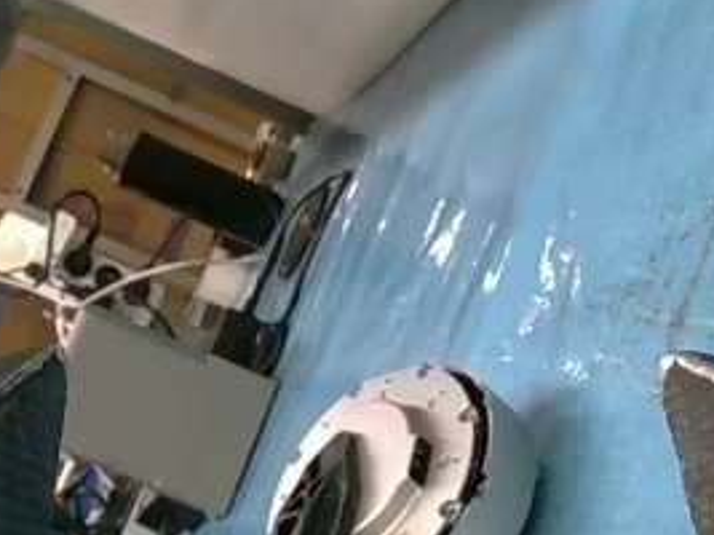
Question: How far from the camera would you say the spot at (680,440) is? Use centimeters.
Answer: 10.6 centimeters

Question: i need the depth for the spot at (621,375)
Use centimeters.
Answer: 35.3 centimeters

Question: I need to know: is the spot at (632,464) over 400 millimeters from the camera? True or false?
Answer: false

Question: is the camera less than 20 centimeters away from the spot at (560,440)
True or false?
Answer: false

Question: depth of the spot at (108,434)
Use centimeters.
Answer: 79.5 centimeters

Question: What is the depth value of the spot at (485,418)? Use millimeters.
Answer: 350 millimeters

